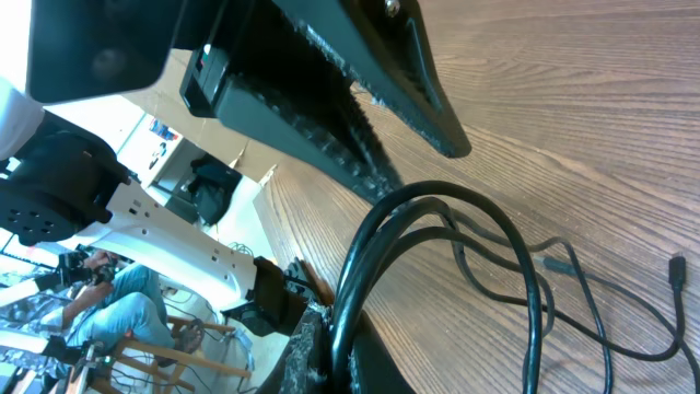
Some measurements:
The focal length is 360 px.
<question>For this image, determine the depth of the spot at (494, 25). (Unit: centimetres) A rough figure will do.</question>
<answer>64 centimetres</answer>
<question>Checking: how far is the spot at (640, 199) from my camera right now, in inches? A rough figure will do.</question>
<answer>13 inches</answer>
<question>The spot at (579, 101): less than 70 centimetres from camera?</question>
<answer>yes</answer>
